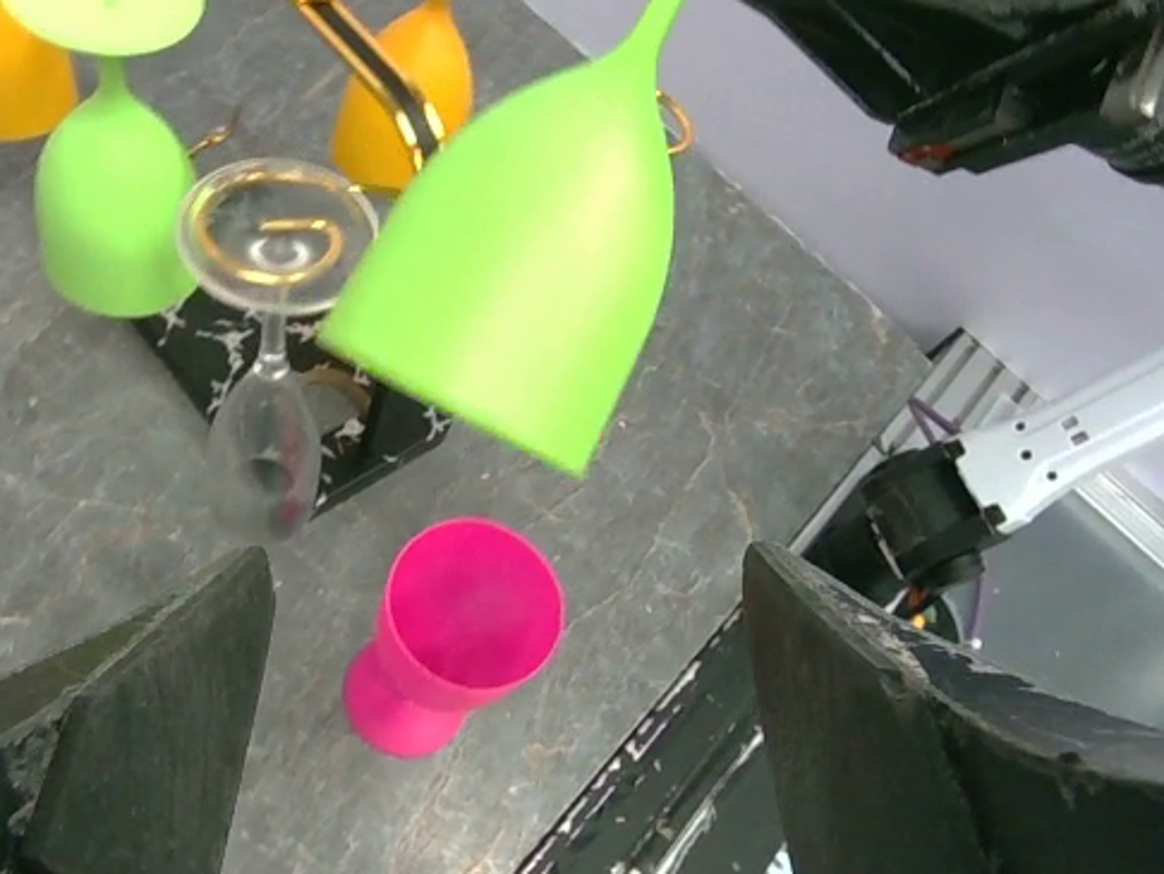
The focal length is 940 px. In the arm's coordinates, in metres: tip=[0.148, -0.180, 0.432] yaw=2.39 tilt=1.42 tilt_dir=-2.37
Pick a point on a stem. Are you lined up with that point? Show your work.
Stem: at (271, 360)
Going straight down, the gripper lands at: (287, 855)
Error right in the picture ~ -0.042 m
Error up in the picture ~ 0.161 m
Picture right, in the arm's axes = (cos(yaw), sin(yaw)) = (cos(2.39), sin(2.39)) = (-0.731, 0.683)
Picture up, in the arm's axes = (-sin(yaw), cos(yaw)) = (-0.683, -0.731)
Move = error right * picture right + error up * picture up = -0.042 * (-0.731, 0.683) + 0.161 * (-0.683, -0.731) = (-0.079, -0.146) m
Target = tip + move = (0.148, -0.180) + (-0.079, -0.146) = (0.069, -0.326) m
Distance to move = sqrt((-0.079)**2 + (-0.146)**2) = 0.166 m
Lined up (within 0.02 m)? 0.166 >= 0.02, so no
